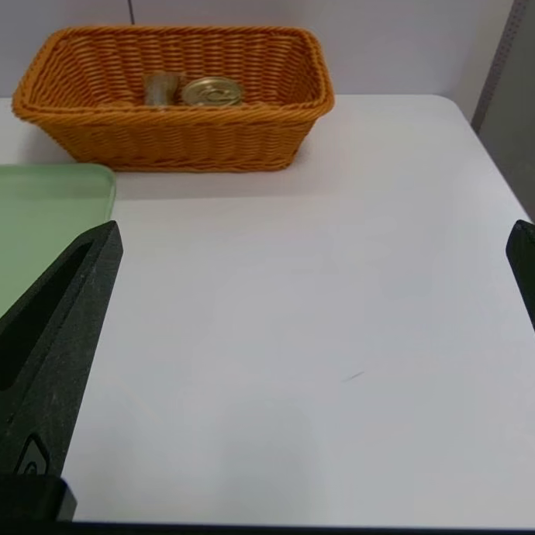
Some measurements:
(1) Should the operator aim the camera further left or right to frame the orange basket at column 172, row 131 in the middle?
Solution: left
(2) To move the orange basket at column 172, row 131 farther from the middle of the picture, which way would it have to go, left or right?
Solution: left
